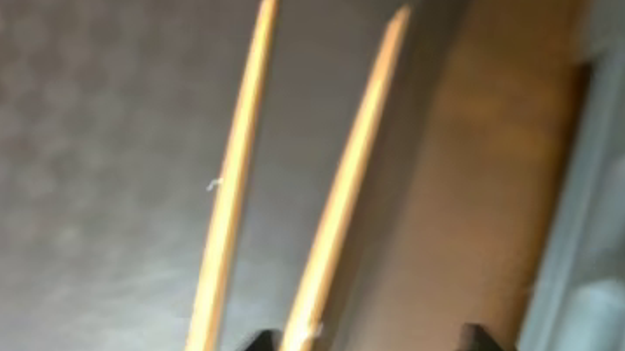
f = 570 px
Q1. Camera-to-pixel [517, 332] range? Reply in plain English.
A1. The depth is 0.220 m.

Q2. Tell me the distance between pixel [524, 77] and pixel [131, 273]. Reply in plain English.
A2. 0.170 m or so.

Q3. Depth of pixel [131, 273] from the viewer? Reply in plain English.
A3. I'd estimate 0.227 m.

Q4. Depth reading at pixel [374, 37]? Reply in plain English.
A4. The camera is 0.214 m from pixel [374, 37].

Q5. How far away does pixel [571, 16] sit from the point where this was shot? Reply in plain English.
A5. Estimated at 0.210 m.

Q6. What's the camera depth reading for pixel [320, 30]? Reply in plain English.
A6. The depth is 0.216 m.

